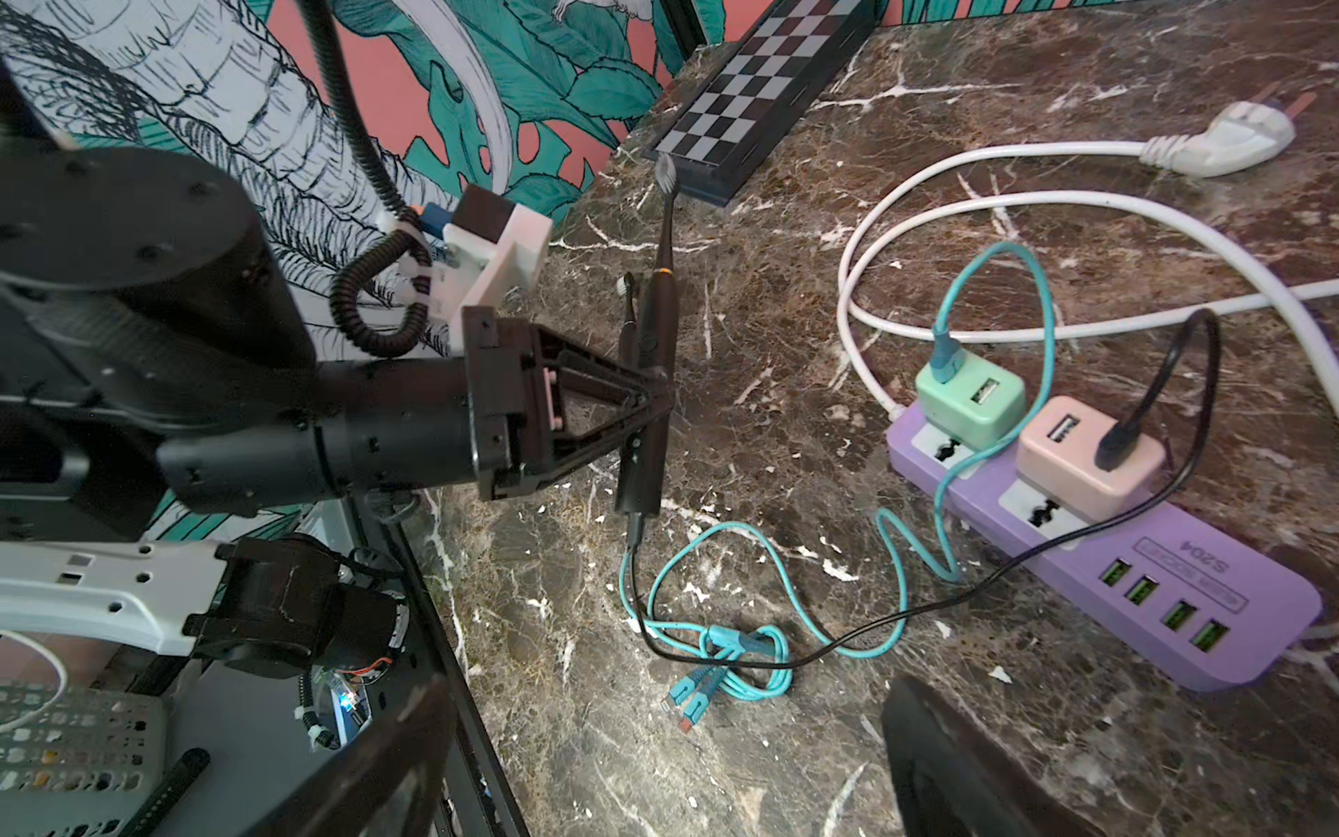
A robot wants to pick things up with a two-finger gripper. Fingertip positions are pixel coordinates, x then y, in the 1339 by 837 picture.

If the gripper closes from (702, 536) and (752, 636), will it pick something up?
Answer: No

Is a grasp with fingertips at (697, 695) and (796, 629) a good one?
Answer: No

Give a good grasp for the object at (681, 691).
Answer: [[676, 638], [815, 685]]

